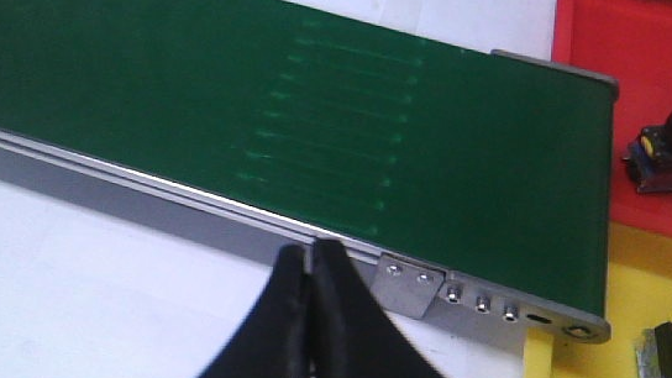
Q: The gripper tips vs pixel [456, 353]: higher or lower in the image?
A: Higher.
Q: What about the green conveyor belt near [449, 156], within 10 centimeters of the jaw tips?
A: Nope.
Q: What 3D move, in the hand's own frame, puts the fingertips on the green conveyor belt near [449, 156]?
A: Right: 7.5 centimeters, down: 6.5 centimeters, forward: 21.4 centimeters.
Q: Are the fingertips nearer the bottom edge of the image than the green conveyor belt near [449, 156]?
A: Yep.
